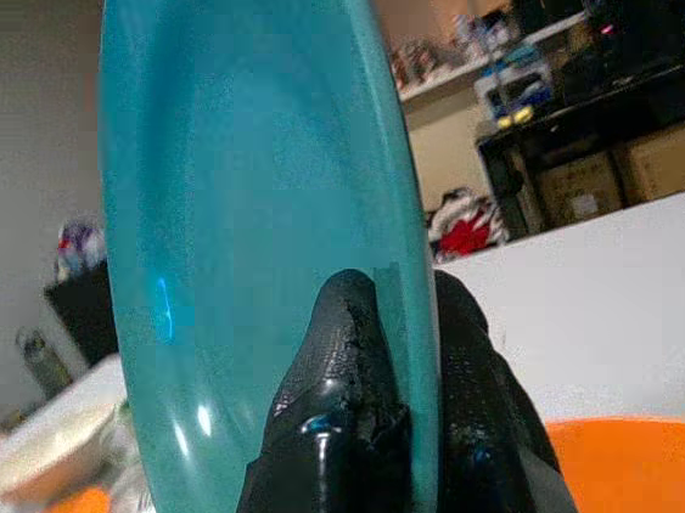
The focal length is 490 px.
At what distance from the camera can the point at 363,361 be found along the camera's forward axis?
6.6 centimetres

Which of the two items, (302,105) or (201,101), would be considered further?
(201,101)

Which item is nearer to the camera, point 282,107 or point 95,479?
point 282,107

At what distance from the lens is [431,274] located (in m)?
0.06

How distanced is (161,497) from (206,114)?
0.14 m

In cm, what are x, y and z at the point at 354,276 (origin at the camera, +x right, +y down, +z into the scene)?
(0.2, 0.3, 8.4)

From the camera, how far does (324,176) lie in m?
0.11

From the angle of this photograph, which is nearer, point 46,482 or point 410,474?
point 410,474

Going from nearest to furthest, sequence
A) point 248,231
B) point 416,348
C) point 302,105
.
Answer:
1. point 416,348
2. point 302,105
3. point 248,231

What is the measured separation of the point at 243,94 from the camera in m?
0.14

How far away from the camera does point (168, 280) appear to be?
0.20m

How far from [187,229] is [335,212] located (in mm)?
96

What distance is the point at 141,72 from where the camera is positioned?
0.17m

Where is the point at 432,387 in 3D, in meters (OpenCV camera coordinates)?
(0.011, 0.016, 0.061)

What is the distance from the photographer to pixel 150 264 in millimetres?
202

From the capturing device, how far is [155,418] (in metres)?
0.20

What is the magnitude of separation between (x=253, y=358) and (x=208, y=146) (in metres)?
0.07

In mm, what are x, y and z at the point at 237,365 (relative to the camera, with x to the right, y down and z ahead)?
(-37, 38, 174)

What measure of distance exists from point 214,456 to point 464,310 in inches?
5.55

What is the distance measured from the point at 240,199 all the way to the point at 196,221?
3.7cm

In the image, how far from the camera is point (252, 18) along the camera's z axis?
0.12m

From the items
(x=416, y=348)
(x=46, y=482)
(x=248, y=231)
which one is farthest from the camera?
(x=46, y=482)

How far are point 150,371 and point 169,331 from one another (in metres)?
0.02
